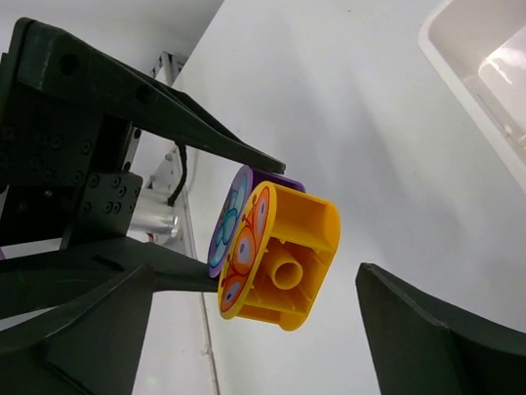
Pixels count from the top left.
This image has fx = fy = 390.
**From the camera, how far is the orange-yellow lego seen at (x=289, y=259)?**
0.152 m

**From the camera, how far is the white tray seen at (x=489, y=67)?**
0.258 m

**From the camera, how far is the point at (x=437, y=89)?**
0.289 m

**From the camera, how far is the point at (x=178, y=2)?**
0.674 m

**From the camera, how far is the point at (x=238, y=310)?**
0.158 m

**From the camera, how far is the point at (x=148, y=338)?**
0.592 m

